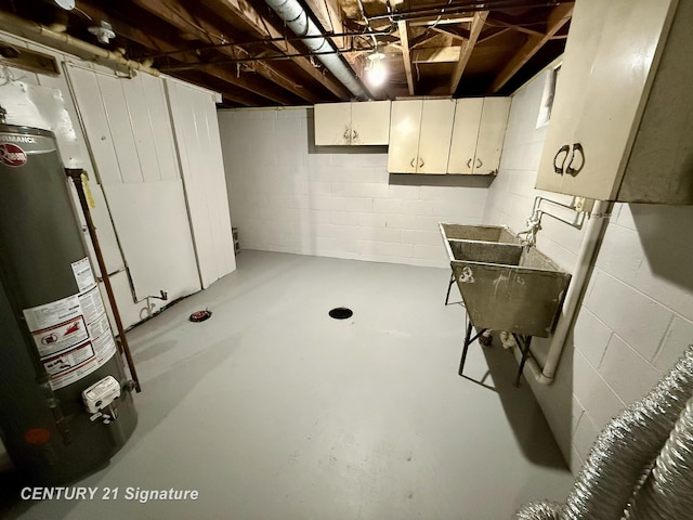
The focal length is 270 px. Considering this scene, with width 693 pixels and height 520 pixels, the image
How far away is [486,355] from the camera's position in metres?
2.19

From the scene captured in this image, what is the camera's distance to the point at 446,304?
116 inches

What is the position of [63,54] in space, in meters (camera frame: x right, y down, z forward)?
(-1.91, -1.39, 1.80)

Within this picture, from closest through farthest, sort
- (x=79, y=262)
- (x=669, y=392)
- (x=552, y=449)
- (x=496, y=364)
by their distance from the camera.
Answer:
(x=669, y=392), (x=79, y=262), (x=552, y=449), (x=496, y=364)

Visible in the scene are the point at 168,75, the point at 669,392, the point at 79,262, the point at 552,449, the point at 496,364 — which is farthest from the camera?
the point at 168,75

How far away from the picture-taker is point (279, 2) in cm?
140

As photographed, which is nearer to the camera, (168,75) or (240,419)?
(240,419)

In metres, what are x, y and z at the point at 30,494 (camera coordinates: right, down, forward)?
(-1.45, 1.08, 1.22)

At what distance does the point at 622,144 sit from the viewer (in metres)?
0.76

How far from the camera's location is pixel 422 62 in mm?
2359

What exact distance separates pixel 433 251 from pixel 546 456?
8.99 feet

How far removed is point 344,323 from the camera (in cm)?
257

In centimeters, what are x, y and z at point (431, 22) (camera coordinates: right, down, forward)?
(55, -154, 172)

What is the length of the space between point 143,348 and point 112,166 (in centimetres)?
150

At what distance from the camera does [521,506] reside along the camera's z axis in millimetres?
1106

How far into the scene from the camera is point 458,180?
138 inches

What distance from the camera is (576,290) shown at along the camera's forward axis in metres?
1.38

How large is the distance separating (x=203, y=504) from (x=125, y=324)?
185cm

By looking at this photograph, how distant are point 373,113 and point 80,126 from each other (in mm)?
2757

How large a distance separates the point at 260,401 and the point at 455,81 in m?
3.27

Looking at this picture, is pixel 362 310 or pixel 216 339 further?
pixel 362 310

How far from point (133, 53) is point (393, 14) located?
2180 mm

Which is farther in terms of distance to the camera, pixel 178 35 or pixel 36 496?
pixel 178 35
